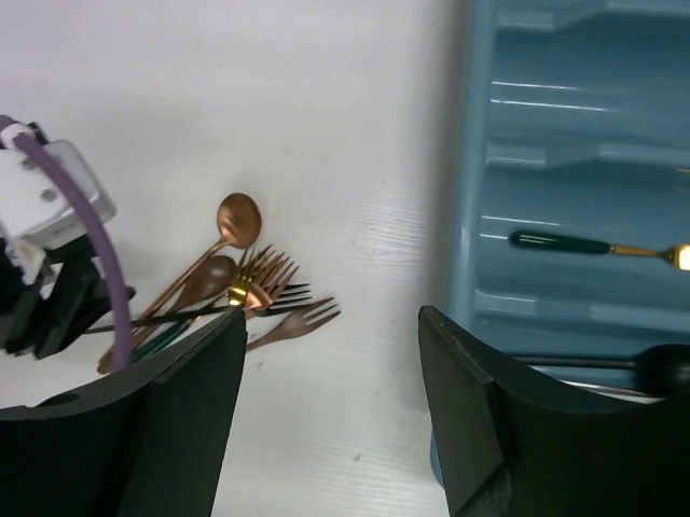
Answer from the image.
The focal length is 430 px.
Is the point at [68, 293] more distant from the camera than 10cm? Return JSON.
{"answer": true}

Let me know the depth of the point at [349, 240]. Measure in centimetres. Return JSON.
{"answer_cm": 39.4}

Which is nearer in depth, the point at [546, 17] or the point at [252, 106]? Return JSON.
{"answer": "point at [546, 17]"}

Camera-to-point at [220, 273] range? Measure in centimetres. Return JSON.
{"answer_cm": 39.0}

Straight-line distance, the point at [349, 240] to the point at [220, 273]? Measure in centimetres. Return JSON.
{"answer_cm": 12.2}

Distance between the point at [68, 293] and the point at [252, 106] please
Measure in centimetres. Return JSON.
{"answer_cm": 24.8}

